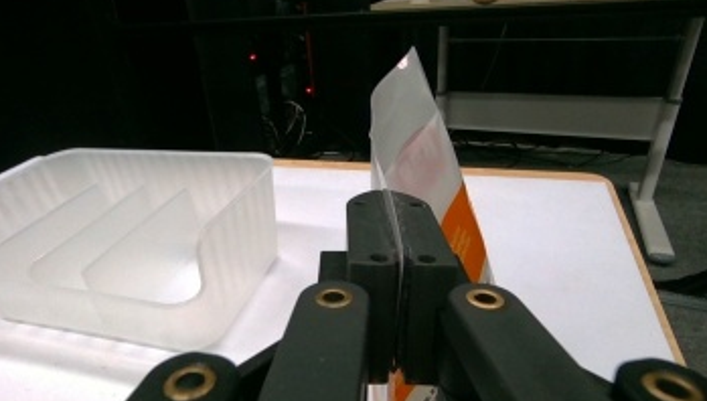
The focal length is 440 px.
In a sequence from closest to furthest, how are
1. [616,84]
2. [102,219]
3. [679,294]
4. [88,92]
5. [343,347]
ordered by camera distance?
1. [343,347]
2. [102,219]
3. [679,294]
4. [88,92]
5. [616,84]

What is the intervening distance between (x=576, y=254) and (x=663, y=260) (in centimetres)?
122.3

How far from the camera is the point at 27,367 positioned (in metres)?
0.30

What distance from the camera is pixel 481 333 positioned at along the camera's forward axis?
0.206 feet

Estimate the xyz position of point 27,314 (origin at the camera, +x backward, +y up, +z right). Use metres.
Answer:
(-0.325, -0.087, -0.248)

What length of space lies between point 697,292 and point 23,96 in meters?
1.94

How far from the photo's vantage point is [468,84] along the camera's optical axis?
1843mm

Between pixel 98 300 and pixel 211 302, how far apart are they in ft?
0.25

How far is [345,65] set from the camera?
5.947 ft

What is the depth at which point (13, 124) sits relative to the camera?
1.22 metres

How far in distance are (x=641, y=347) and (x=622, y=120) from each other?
1.52m

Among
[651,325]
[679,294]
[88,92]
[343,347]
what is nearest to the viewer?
[343,347]

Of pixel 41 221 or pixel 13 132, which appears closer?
pixel 41 221

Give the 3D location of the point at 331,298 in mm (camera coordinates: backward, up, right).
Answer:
(-74, -17, -4)

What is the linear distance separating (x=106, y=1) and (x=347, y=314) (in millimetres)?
1638

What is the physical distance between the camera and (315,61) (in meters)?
1.98

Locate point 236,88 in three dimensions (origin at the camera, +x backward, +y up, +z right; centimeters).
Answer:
(-164.0, 41.7, -43.8)

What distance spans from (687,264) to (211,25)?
1.56 meters

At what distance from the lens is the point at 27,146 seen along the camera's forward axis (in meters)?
1.26

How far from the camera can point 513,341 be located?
0.06 meters

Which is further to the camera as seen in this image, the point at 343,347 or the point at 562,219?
the point at 562,219

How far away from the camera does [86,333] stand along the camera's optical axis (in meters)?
0.32

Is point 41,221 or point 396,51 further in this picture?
point 396,51
